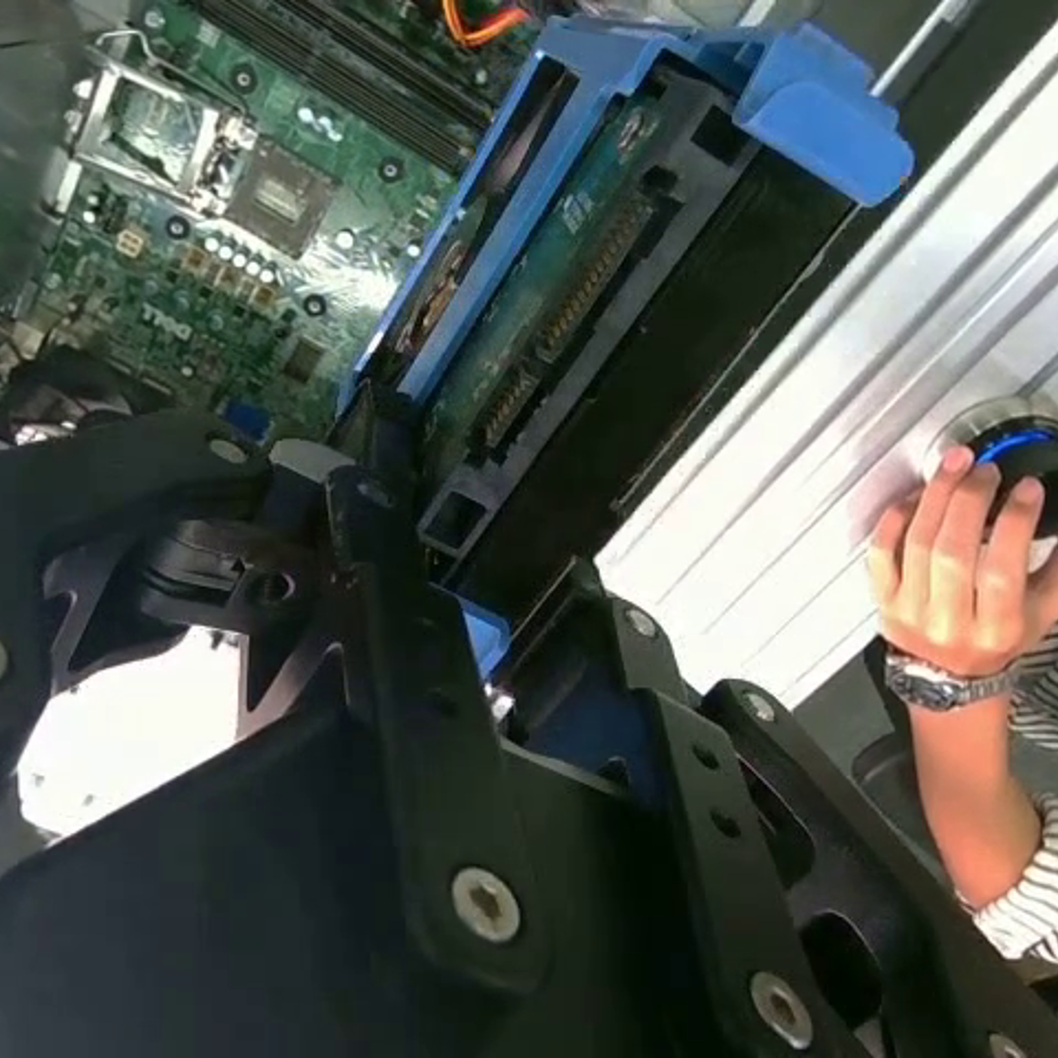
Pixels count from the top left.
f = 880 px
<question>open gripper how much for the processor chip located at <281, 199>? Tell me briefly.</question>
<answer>I'd say 4.0cm.</answer>
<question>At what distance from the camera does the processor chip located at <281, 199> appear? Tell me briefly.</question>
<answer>The camera is 40.8cm from the processor chip located at <281, 199>.</answer>
